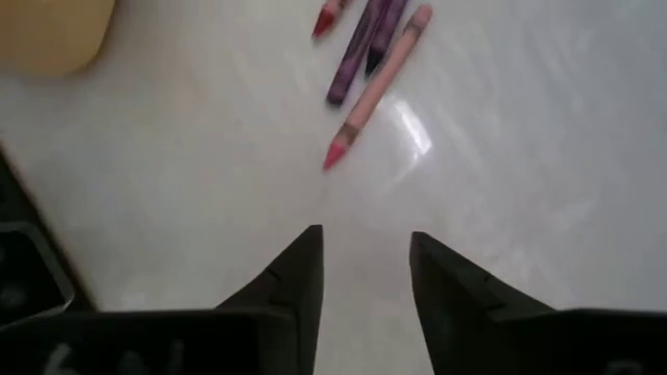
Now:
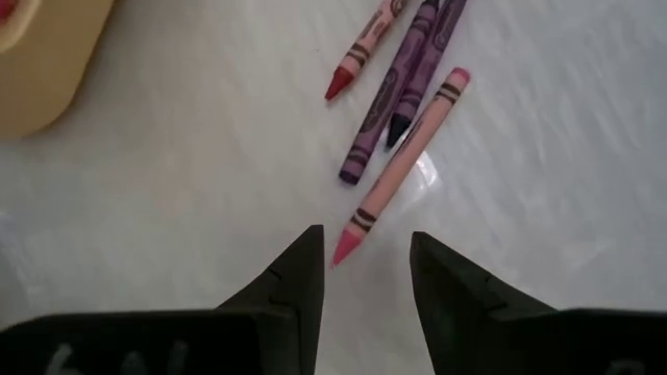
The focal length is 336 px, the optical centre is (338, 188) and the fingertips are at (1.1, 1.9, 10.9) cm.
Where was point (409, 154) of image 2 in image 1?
[383, 80]
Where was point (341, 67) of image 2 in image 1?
[325, 8]
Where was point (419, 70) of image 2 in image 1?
[391, 8]
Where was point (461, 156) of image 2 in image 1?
[428, 88]
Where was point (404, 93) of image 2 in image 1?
[379, 28]
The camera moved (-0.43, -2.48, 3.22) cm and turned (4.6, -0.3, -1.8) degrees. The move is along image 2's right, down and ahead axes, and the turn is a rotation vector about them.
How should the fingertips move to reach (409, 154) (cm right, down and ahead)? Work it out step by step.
In image 1: (383, 80)
Lens distortion: small
With the camera's turn undone = (383, 80) rotated by (-4.6, 0.3, 1.8) degrees = (387, 110)
Shift in y = 110 - 154 = -44 px
Pixels from centre = 110 - 188 = -78 px
Depth = (focal length × move down - pixels from centre × move ahead) / shift = (336 × (-2.48) - (-78) × 3.22) / (-44) = (-833.28 - (-251.16)) / (-44) = -582.12 / (-44) = 13.2 cm
Right of the camera = (x - centre x) × depth / focal length = (409 - 338) × 13.2 / 336 = 2.8 cm
Down from the camera = (y - centre y) × depth / focal length = (154 - 188) × 13.2 / 336 = -1.3 cm
Offset = (right, down, depth) - fingertips = (2.8, -1.3, 13.2) - (1.1, 1.9, 10.9) = (1.7, -3.2, 2.3) cm
Would the fingertips close on that exact spot? no
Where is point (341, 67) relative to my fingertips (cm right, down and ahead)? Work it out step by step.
In image 1: (325, 8)
Lens distortion: small
With the camera's turn undone = (325, 8) rotated by (-4.6, 0.3, 1.8) degrees = (332, 41)
Shift in y = 41 - 67 = -26 px
Pixels from centre = 41 - 188 = -147 px
Depth = (focal length × move down - pixels from centre × move ahead) / shift = (336 × (-2.48) - (-147) × 3.22) / (-26) = (-833.28 - (-473.34)) / (-26) = -359.94 / (-26) = 13.8 cm
Right of the camera = (x - centre x) × depth / focal length = (341 - 338) × 13.8 / 336 = 0.1 cm
Down from the camera = (y - centre y) × depth / focal length = (67 - 188) × 13.8 / 336 = -5.0 cm
Offset = (right, down, depth) - fingertips = (0.1, -5.0, 13.8) - (1.1, 1.9, 10.9) = (-1.0, -6.9, 2.9) cm
Would the fingertips close on that exact spot? no
